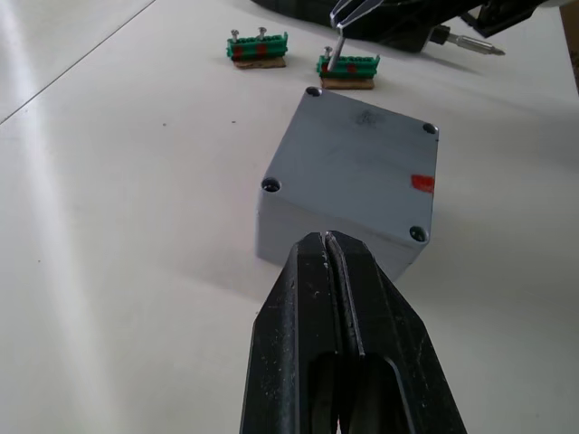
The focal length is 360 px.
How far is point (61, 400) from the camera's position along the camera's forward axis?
146 millimetres

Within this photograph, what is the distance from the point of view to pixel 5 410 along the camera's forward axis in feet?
0.466

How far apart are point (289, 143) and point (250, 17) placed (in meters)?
0.221

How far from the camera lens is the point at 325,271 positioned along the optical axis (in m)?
0.073

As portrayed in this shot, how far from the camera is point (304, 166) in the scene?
0.520ft

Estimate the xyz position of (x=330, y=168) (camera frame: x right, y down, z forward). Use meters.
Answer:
(0.018, -0.022, 0.161)

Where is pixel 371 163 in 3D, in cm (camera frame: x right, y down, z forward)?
(3.7, -2.5, 16.6)

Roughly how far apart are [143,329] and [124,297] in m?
0.019

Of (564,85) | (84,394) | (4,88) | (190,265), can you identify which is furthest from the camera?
(564,85)

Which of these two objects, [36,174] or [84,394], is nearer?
[84,394]

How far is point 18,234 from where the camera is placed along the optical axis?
7.26 inches

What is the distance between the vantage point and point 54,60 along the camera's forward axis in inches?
10.38

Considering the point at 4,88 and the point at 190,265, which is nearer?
the point at 190,265

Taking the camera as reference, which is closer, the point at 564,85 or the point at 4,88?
the point at 4,88

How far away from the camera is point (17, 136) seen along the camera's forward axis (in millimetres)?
220

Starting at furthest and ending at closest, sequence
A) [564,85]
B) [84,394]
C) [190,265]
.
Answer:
[564,85] > [190,265] > [84,394]

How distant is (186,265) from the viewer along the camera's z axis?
0.610ft

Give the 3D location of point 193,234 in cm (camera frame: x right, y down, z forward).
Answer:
(-5.4, 1.0, 19.6)

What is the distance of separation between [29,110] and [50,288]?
0.136 meters

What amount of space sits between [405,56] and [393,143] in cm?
18.8

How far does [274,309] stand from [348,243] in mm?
25

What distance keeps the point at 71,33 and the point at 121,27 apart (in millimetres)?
38

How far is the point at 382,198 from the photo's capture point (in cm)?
15.4
